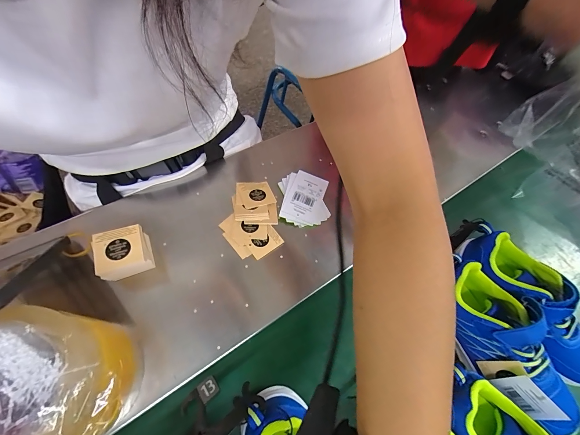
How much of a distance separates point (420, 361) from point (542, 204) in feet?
1.66

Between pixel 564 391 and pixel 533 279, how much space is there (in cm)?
12.6

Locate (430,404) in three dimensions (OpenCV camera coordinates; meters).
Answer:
(0.074, 0.099, 0.138)

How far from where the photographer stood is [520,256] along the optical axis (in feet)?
1.16

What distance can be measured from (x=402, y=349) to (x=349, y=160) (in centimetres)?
12.4

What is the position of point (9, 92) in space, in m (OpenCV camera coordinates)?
(-0.166, -0.074, 0.154)

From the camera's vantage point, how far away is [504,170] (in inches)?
19.79

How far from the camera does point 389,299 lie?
16.5 centimetres

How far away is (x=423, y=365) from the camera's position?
0.14 meters

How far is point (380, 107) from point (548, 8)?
208mm

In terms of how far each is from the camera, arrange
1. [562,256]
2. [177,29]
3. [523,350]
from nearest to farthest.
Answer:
[177,29], [523,350], [562,256]

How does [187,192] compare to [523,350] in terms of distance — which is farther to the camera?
[187,192]

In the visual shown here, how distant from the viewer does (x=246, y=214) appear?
345mm

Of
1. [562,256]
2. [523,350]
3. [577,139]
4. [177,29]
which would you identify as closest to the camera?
[177,29]

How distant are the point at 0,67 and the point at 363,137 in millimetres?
215

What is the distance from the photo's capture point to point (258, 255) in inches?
13.03

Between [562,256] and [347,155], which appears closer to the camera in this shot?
[347,155]

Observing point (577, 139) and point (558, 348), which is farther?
point (577, 139)

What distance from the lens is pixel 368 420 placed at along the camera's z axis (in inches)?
6.00

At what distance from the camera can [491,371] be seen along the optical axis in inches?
11.88

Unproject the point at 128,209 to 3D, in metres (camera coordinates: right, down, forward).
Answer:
(-0.242, -0.012, 0.390)

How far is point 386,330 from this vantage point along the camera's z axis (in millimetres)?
159

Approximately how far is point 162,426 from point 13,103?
315mm
